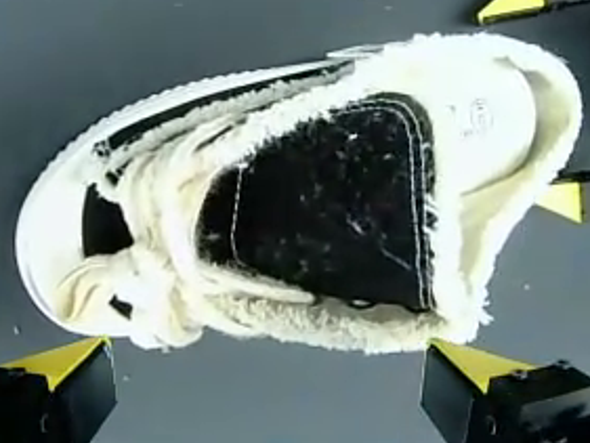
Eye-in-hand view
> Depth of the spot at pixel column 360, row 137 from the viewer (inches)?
4.4
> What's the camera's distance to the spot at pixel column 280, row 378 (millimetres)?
237
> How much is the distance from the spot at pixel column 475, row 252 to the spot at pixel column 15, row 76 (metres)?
0.226
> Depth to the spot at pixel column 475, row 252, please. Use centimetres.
14.8
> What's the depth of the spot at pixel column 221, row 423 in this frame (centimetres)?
24.1
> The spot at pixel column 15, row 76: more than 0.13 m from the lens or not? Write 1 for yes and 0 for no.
1
